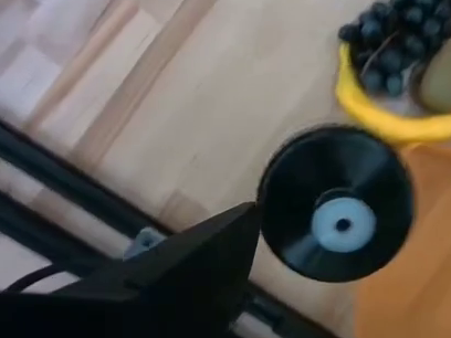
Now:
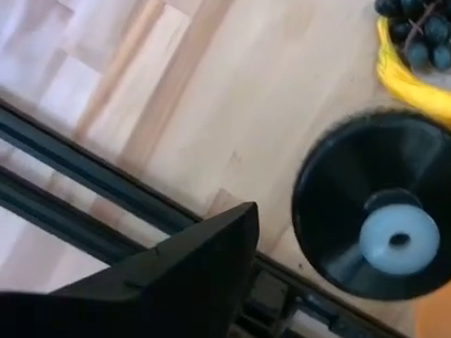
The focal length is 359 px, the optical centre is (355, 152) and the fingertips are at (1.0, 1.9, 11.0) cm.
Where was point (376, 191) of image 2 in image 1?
[327, 187]
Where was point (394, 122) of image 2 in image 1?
[346, 135]
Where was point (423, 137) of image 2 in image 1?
[367, 147]
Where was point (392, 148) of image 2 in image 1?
[344, 156]
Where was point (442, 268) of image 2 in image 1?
[378, 251]
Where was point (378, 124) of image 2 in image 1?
[333, 136]
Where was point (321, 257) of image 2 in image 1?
[281, 244]
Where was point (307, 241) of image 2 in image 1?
[270, 228]
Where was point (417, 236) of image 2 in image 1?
[358, 222]
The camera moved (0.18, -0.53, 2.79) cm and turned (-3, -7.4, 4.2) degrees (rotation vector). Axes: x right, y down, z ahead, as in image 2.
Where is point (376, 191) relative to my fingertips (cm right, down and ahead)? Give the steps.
In image 1: (327, 187)
Lens distortion: small
Corrected for the turn = (327, 187) rotated by (3, 7.4, -4.2) degrees = (375, 168)
Disparity in y = 168 - 191 = -23 px
Pixels from centre = 168 - 152 = 16 px
Depth = (focal length · move down - pixels from centre · move ahead) / disparity = (359 · (-0.53) - 16 · 2.79) / (-23) = (-190.27 - 44.64) / (-23) = -234.91 / (-23) = 10.2 cm
Right of the camera = (x - centre x) · depth / focal length = (376 - 355) · 10.2 / 359 = 0.6 cm
Down from the camera = (y - centre y) · depth / focal length = (191 - 152) · 10.2 / 359 = 1.1 cm
Offset = (right, down, depth) - fingertips = (0.6, 1.1, 10.2) - (1.0, 1.9, 11.0) = (-0.4, -0.8, -0.8) cm
If I closed now, would that point be between the fingertips? maybe
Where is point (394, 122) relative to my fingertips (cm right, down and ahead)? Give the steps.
In image 1: (346, 135)
Lens distortion: small
Corrected for the turn = (346, 135) rotated by (3, 7.4, -4.2) degrees = (391, 115)
Disparity in y = 115 - 122 = -7 px, too small to triangulate
Estimated depth ≈ 10.4 cm
Right of the camera = (x - centre x) · depth / focal length = (394 - 355) · 10.4 / 359 = 1.1 cm
Down from the camera = (y - centre y) · depth / focal length = (122 - 152) · 10.4 / 359 = -0.9 cm
Offset = (right, down, depth) - fingertips = (1.1, -0.9, 10.4) - (1.0, 1.9, 11.0) = (0.1, -2.8, -0.6) cm
If I closed now, would that point be between the fingertips? no
